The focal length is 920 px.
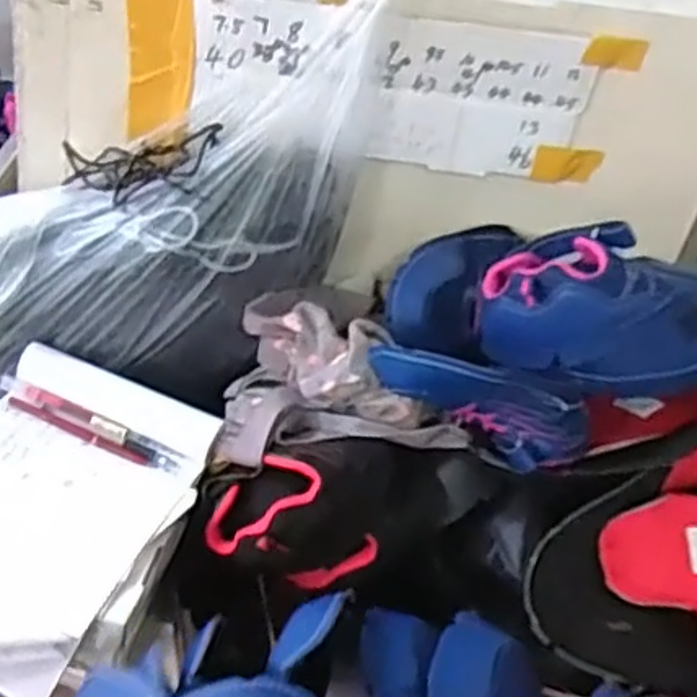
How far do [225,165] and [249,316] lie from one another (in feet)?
0.455

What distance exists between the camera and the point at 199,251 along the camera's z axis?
78.0cm

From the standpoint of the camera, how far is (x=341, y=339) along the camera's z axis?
80.1 centimetres

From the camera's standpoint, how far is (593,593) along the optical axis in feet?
2.511

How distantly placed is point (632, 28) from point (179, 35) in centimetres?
38.7

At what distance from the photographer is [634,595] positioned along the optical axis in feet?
2.525

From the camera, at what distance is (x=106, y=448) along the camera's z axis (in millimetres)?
770

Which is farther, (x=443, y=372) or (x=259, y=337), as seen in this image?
(x=259, y=337)

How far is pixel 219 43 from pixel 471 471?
1.405 ft

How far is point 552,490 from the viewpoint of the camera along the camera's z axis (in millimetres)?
807

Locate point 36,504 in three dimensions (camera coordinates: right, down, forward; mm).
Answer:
(-251, 126, 717)

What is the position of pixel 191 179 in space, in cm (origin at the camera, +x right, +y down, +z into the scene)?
(-13.4, -14.3, 76.9)

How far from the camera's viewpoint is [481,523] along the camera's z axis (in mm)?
798

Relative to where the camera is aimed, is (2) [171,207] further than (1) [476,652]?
Yes

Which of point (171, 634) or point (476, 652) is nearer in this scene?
point (476, 652)

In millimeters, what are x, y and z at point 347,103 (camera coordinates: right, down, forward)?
(-3, -206, 778)

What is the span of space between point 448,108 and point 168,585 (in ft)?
1.614

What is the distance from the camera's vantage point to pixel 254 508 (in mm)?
756

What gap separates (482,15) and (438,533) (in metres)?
0.437

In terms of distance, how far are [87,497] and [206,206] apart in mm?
261

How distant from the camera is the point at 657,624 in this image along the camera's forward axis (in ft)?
2.523

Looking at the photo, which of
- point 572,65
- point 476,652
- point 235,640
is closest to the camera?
point 476,652

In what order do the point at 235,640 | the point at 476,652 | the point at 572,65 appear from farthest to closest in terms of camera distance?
the point at 572,65 > the point at 235,640 > the point at 476,652
